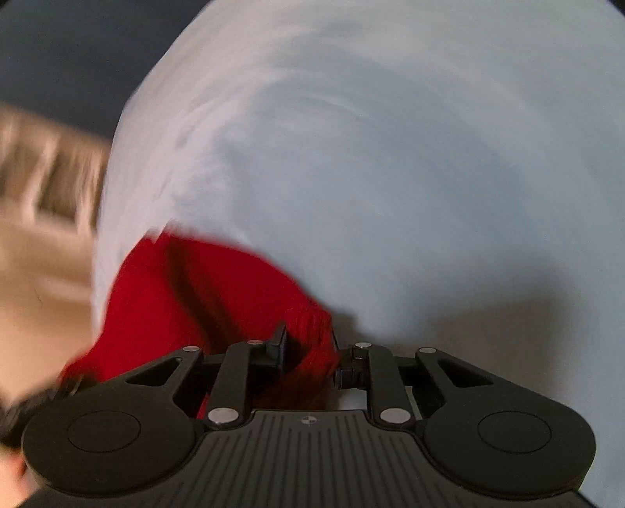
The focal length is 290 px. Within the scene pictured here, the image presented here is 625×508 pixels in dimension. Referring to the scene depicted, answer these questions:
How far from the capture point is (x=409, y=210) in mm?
170

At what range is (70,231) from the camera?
0.726 m

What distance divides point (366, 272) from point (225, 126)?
0.891 feet

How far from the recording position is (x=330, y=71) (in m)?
0.241

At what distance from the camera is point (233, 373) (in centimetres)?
7.9

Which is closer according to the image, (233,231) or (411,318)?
(411,318)

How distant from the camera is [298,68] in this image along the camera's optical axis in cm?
27.1

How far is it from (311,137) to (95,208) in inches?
37.73

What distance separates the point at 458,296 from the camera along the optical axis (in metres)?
0.143

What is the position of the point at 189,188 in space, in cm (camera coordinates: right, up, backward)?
(-15.2, 9.8, -34.1)

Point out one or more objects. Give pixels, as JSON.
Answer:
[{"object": "beige blurry floor", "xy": [43, 266]}, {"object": "hat", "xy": [203, 297]}]

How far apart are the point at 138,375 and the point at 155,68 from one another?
1.165 metres

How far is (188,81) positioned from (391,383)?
65.6 centimetres

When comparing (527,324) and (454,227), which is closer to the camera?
(527,324)

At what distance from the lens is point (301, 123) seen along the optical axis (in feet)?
0.801

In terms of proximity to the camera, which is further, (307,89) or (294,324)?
(307,89)

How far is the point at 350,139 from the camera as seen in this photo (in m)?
0.208

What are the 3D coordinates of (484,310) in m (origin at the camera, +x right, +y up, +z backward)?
(0.091, -0.023, -0.133)
